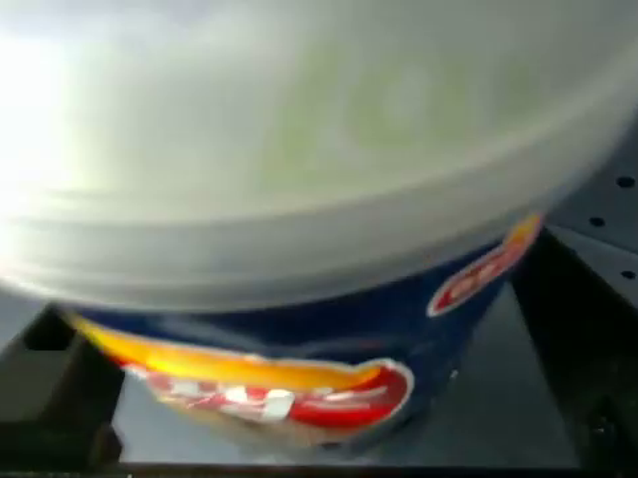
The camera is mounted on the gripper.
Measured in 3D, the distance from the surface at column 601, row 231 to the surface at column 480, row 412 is 10.2 centimetres.
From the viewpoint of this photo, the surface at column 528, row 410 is 21.4 centimetres away.
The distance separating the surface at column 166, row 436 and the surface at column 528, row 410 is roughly 17.6 centimetres.
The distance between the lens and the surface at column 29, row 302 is 26.4 centimetres.
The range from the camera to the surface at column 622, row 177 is 19.0 centimetres.
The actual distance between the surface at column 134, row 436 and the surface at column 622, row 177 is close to 25.2 centimetres.
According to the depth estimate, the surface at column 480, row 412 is 21.4 centimetres from the camera.
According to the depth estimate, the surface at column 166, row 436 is 21.2 centimetres from the camera.
